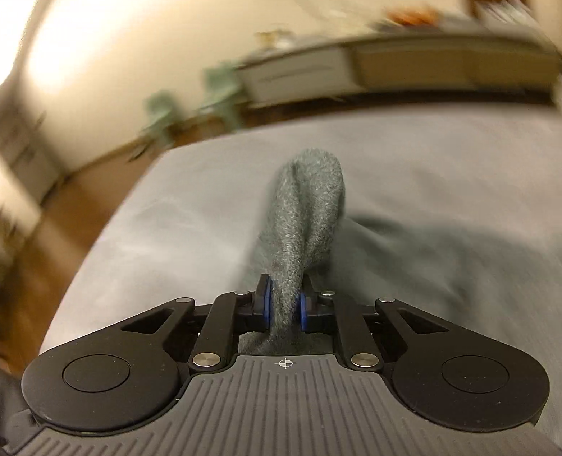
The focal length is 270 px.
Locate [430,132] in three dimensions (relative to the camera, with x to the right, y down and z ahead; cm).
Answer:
(21.1, -13.6, 32.3)

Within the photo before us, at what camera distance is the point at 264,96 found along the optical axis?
4.719 feet

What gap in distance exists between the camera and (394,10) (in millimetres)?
1015

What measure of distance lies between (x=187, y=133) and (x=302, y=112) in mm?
1198

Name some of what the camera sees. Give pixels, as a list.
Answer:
- garment (409, 254)

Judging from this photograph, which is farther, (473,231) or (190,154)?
(190,154)

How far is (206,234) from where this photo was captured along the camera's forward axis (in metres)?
0.35

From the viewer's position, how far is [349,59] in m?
1.09

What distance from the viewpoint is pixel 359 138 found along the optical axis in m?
0.37

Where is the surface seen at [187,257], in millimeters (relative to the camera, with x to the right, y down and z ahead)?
(-121, 38, 331)

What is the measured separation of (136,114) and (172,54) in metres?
0.92

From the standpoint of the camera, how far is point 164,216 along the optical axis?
419mm

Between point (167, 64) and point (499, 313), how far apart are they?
241.9 cm

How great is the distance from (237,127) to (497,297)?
174.1 cm

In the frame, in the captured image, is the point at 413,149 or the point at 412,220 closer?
the point at 412,220

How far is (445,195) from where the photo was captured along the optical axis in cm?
24.9

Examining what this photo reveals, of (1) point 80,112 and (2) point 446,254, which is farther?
(1) point 80,112

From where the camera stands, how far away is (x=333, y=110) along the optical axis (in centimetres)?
139.6
